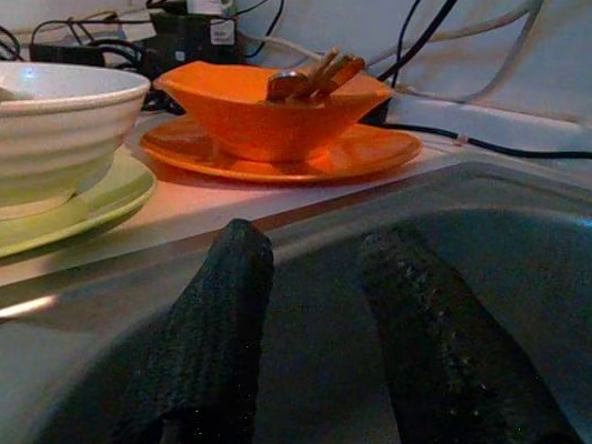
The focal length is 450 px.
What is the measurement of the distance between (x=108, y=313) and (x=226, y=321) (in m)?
0.12

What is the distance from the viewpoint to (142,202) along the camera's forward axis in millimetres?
237

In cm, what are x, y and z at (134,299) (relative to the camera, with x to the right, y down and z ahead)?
(-6.4, 3.1, 17.8)

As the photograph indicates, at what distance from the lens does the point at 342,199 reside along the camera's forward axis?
289mm

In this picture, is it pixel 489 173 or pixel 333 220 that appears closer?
pixel 333 220

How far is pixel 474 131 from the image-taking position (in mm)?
420

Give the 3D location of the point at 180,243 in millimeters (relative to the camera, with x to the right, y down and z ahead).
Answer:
(-57, 11, 220)

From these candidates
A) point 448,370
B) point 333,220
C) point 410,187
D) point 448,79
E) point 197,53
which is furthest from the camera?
point 197,53

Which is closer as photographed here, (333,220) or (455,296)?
(455,296)

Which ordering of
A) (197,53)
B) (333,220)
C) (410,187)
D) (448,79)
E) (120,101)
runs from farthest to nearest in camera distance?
1. (197,53)
2. (448,79)
3. (410,187)
4. (333,220)
5. (120,101)

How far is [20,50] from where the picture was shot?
2.114ft

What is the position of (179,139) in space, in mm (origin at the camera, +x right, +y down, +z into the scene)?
(-94, -67, 357)

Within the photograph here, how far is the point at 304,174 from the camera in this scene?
0.30m

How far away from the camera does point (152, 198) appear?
268mm

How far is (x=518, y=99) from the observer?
1.301 feet

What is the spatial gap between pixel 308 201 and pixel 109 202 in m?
0.12

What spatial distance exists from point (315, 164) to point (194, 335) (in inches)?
10.61

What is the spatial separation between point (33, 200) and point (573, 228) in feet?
1.03

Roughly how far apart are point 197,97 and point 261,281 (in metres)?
0.23

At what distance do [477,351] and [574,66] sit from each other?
1.246 ft

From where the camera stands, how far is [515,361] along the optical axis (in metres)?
0.06

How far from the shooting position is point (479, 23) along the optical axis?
0.40 meters

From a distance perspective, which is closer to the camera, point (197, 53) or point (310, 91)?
point (310, 91)
